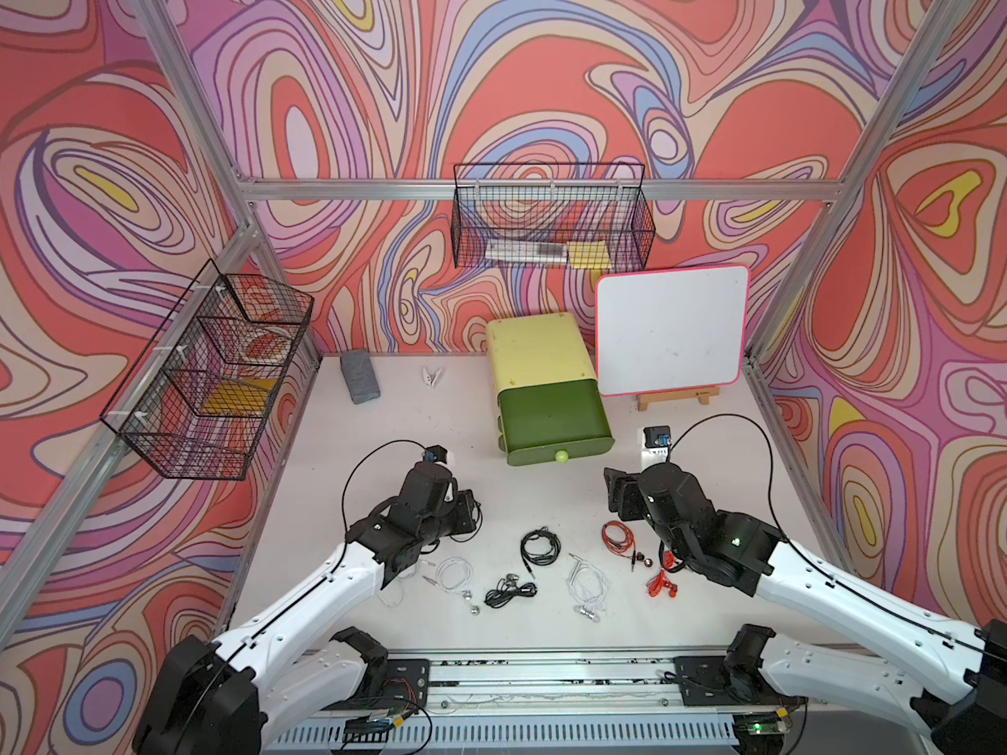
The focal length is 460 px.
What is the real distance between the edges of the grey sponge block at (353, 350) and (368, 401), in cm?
15.8
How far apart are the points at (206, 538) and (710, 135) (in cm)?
119.4
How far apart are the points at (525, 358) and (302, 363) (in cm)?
65.1
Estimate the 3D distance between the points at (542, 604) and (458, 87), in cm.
92.6
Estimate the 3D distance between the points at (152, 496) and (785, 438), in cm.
128.3
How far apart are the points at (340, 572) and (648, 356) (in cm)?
77.6
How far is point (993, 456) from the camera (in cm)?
64.6
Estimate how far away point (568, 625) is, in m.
0.82
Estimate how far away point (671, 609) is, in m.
0.84
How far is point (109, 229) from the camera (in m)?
0.64
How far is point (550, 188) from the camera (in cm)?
88.5
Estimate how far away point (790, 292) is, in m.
1.08
